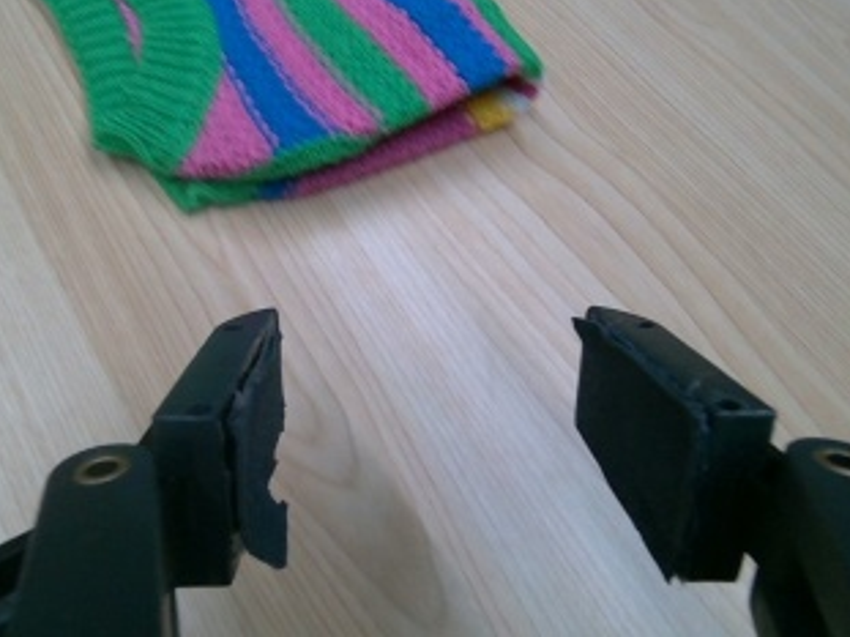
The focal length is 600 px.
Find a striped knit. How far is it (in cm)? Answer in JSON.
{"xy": [271, 86], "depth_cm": 17.4}
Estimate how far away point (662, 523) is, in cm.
7.7
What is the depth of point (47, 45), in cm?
18.5
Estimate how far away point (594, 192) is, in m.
0.20
